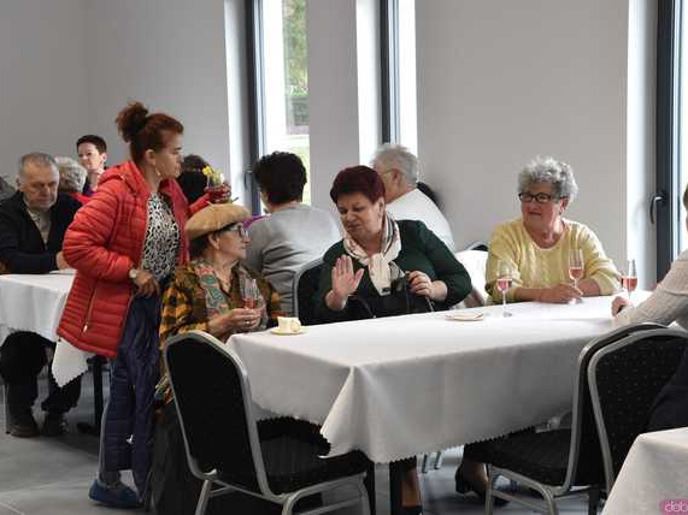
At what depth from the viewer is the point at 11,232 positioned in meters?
5.49

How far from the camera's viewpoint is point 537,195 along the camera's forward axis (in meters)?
4.42

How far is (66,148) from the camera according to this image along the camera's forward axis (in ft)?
33.6

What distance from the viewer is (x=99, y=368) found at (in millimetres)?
5216

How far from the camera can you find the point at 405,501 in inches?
148

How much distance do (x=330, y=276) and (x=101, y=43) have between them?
6575mm

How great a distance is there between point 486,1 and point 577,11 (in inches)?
27.6

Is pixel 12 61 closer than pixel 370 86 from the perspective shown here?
No

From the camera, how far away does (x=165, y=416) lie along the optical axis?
12.5 feet

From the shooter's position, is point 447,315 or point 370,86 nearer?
point 447,315

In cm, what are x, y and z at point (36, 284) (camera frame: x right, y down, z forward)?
(-141, 12, 524)

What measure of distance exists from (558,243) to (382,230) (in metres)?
0.76

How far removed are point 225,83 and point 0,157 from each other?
2569 mm

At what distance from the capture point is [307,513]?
10.2 ft

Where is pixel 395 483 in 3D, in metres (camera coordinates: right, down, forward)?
(0.15, 0.67, 3.38)

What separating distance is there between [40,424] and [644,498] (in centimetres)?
411

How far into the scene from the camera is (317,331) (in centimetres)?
366

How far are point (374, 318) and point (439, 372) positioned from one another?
0.87 metres

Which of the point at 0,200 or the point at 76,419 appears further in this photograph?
the point at 0,200

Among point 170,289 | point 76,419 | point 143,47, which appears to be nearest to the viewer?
point 170,289

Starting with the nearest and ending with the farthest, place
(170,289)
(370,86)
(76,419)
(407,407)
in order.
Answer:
(407,407)
(170,289)
(76,419)
(370,86)

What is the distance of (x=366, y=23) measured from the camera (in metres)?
7.13

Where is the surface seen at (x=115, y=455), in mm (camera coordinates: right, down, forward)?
(-862, 746, 4309)
